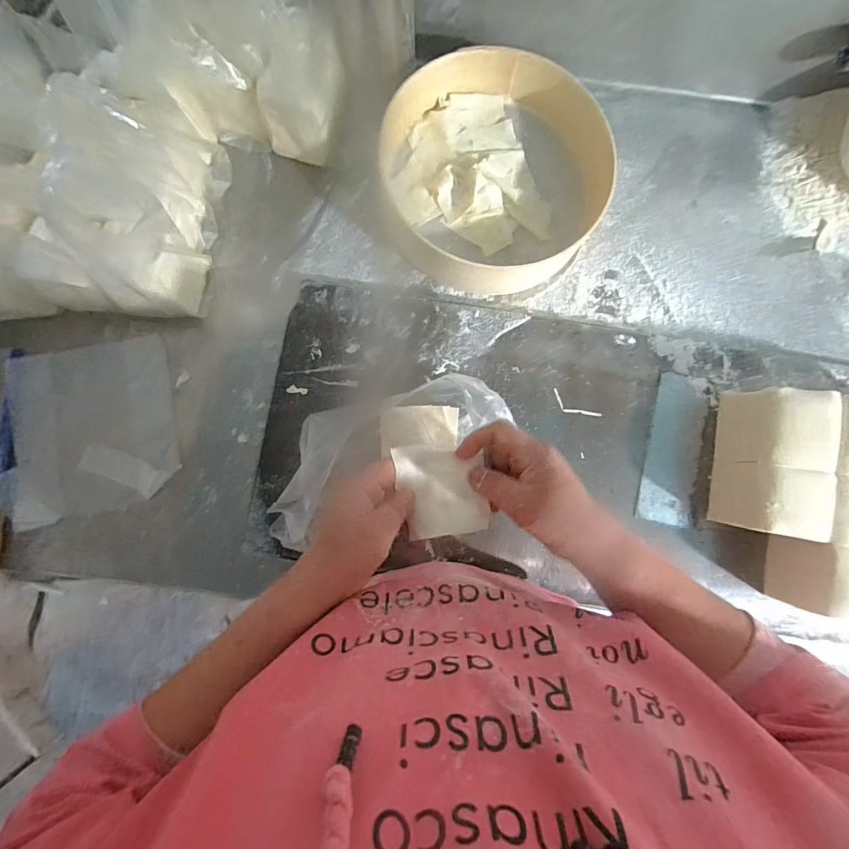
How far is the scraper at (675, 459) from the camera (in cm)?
52.6
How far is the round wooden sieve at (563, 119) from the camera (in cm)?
54.0
